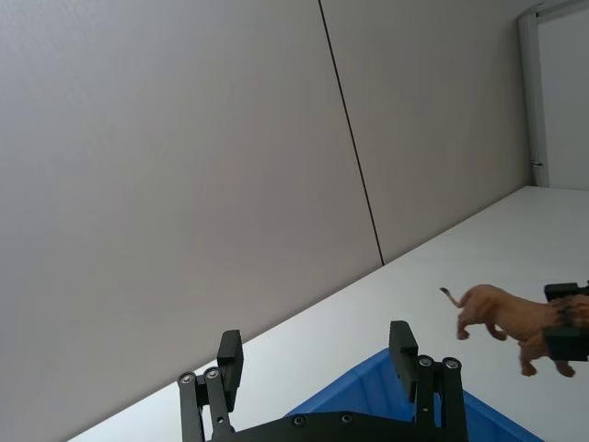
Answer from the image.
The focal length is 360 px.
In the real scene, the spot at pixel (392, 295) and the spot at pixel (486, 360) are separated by 18.1 centimeters, point to point.
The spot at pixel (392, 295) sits 57.0 centimeters from the camera.
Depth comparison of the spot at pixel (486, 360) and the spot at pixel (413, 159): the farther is the spot at pixel (413, 159).
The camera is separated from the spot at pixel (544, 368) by 37.3 centimeters.
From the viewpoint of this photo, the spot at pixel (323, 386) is 43.6 centimeters away.
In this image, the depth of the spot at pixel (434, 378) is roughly 15.4 centimeters.
